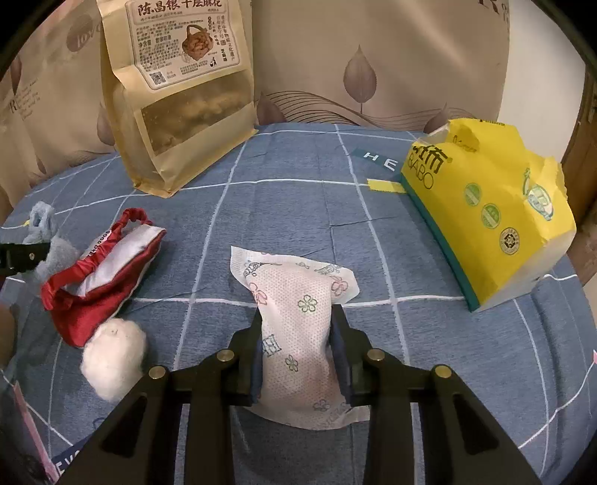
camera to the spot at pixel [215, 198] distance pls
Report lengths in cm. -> The spot at pixel [215, 198] sits about 19.1 cm away.
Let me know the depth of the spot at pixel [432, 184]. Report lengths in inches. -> The spot at pixel [432, 184] sits about 6.2 in away.
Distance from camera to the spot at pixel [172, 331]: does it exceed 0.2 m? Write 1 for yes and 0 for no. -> 0
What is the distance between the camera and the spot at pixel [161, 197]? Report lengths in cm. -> 19.7 cm, roughly.
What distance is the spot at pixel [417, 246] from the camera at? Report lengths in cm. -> About 15.9 cm.
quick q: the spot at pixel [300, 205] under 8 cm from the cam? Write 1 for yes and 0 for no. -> 0
